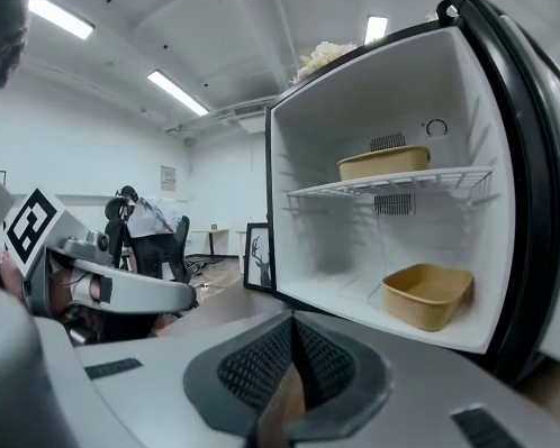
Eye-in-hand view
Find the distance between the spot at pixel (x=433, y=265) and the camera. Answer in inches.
around 10.2 inches

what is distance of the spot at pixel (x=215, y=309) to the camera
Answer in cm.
around 38.1 centimetres

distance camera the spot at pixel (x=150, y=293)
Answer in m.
around 0.114 metres

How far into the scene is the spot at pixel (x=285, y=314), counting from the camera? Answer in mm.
around 101 millimetres

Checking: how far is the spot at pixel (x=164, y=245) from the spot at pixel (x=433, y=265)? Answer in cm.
around 164.5 centimetres

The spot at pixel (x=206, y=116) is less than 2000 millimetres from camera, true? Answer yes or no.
no

